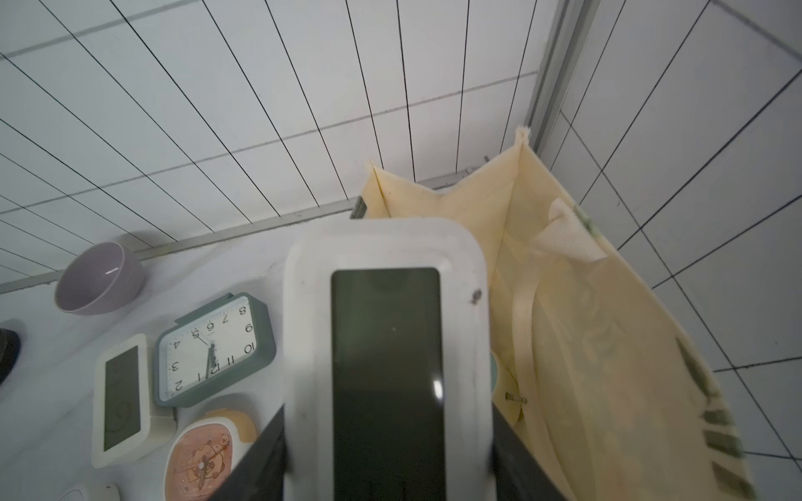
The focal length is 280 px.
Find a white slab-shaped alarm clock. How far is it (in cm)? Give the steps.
Location: (132, 425)
Edges: (111, 347), (137, 458)
Apparent span = sqrt((137 - 111)^2 + (458 - 347)^2) = 114 px
Real span ≈ 14.8 cm
Depth = focal length * real span / apparent span = 280 * 14.8 / 114 = 36.4 cm
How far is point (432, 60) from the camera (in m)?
0.348
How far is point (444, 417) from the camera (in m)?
0.063
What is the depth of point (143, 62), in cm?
30.6
